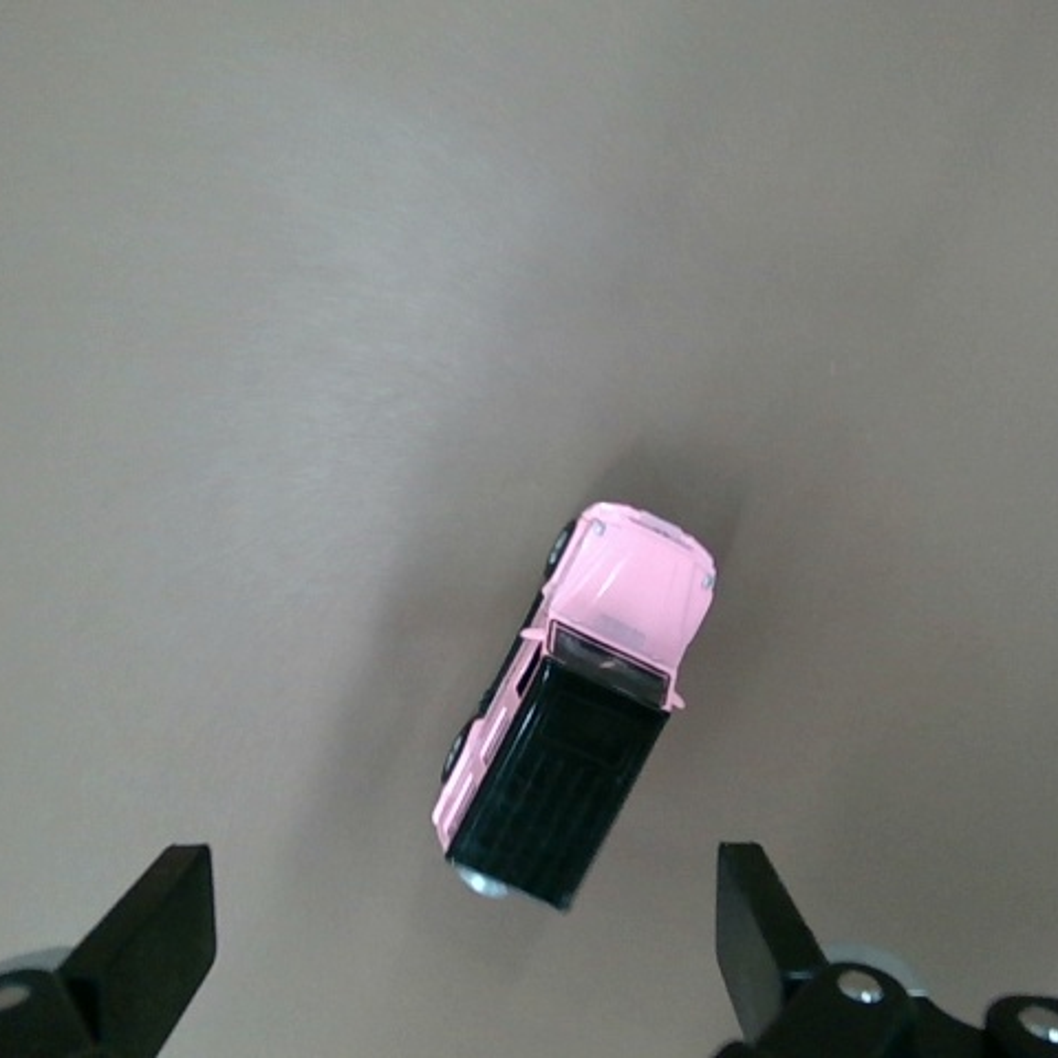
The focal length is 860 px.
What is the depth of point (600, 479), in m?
0.30
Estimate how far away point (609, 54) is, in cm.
28.1
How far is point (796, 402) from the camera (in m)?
0.30
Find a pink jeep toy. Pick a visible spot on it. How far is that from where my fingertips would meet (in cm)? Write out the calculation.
Where the fingertips would meet: at (466, 861), depth ≈ 16.4 cm
Pink jeep toy: at (549, 754), depth ≈ 25.4 cm
Forward = object depth - fingertip depth = 25.4 - 16.4 = 9.0 cm
Right of the fingertips ≈ 1.9 cm
Down from the fingertips ≈ 0.2 cm
Straight-line distance = √(forward² + right² + down²) = √(9.0² + 1.9² + 0.2²) = 9.2 cm
